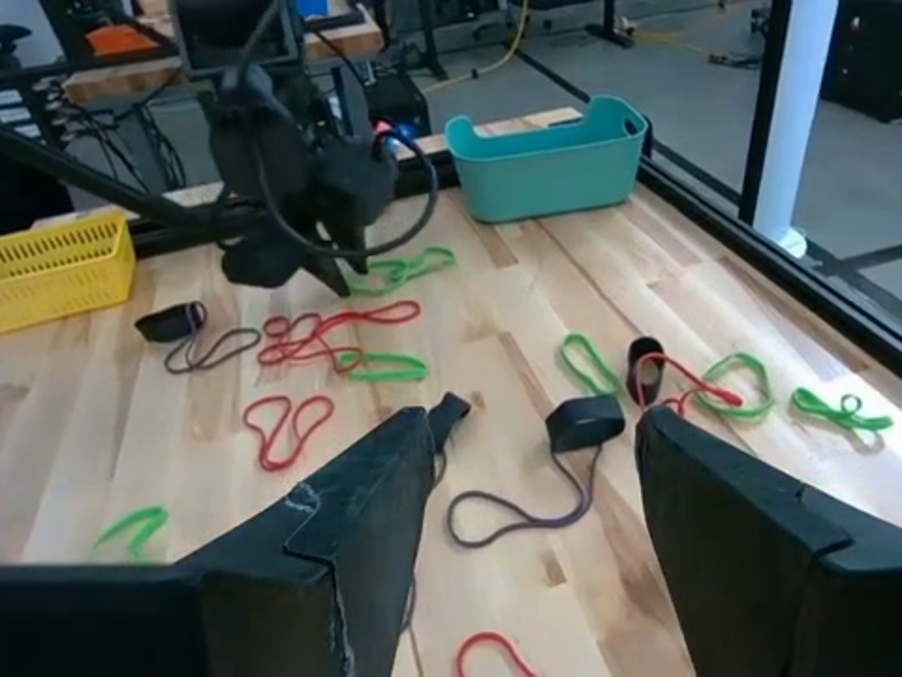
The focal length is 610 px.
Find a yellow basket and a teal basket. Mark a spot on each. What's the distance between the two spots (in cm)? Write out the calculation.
Yellow basket: pixel (47, 273), depth ≈ 55.4 cm
Teal basket: pixel (553, 170), depth ≈ 60.6 cm
Gap across the image ≈ 48.1 cm
Depth gap = 60.6 − 55.4 = 5.2 cm
Distance = √(gap across the image² + depth gap²) = √(48.1² + 5.2²) = 48.4 cm
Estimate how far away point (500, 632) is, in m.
0.311
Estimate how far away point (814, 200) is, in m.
2.151
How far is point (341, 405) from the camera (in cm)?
45.3
